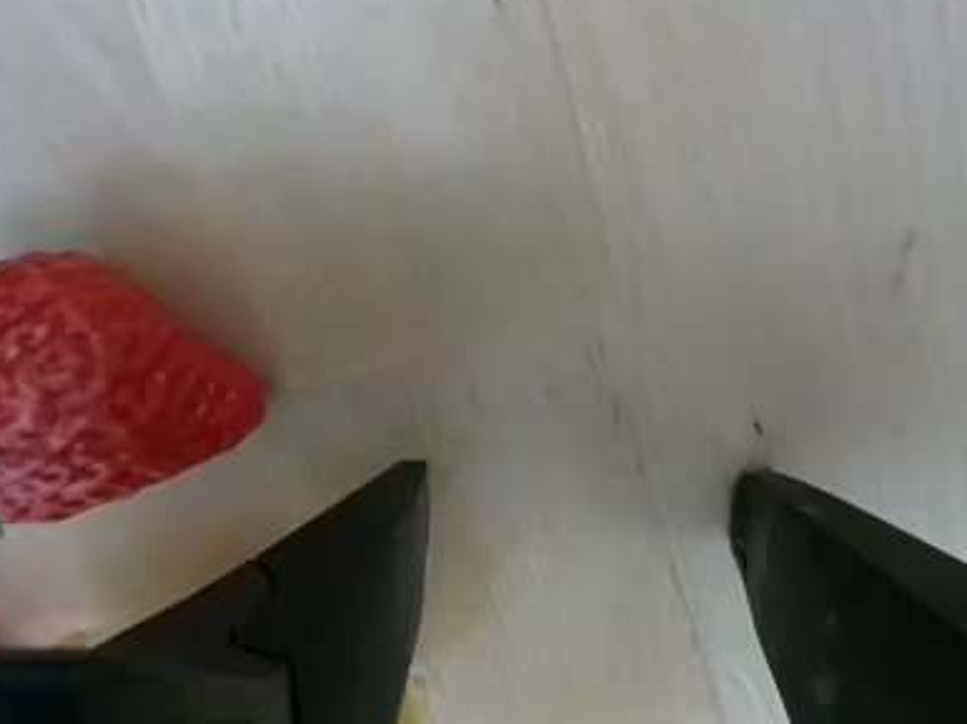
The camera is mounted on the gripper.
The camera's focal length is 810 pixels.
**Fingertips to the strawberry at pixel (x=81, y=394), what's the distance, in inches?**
approximately 2.4 in

